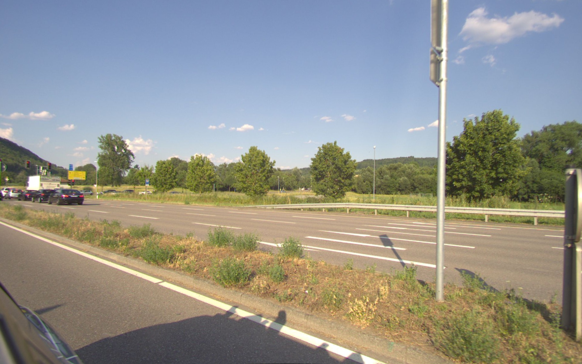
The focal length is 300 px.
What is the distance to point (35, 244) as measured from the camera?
779 cm

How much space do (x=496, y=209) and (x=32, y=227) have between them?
76.0 ft

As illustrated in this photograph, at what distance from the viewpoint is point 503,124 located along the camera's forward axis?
26.0m

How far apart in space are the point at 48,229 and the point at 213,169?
163ft

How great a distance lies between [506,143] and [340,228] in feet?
69.5

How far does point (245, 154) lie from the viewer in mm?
49017

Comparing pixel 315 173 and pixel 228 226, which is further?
pixel 315 173

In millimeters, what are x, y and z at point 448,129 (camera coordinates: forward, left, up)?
(3126, -1670, 517)

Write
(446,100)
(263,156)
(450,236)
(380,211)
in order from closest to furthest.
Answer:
(446,100) → (450,236) → (380,211) → (263,156)

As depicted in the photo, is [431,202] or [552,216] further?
[431,202]

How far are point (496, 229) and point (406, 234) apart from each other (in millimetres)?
5636

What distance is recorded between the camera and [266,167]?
4624 cm

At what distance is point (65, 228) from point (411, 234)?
11.4m

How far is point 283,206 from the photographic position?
29.2 metres

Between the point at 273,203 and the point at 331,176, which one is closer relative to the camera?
the point at 273,203

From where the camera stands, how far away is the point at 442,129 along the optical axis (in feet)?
10.6

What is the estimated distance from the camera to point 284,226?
42.4ft

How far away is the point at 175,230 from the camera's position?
10791 mm

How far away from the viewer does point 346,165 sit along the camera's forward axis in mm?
37615

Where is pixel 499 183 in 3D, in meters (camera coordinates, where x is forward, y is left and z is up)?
(27.20, -19.11, -0.27)

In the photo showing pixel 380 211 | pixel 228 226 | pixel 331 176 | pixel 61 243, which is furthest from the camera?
pixel 331 176

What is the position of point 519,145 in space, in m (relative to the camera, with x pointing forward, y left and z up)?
(26.64, -20.51, 3.02)

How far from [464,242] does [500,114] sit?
23.4m
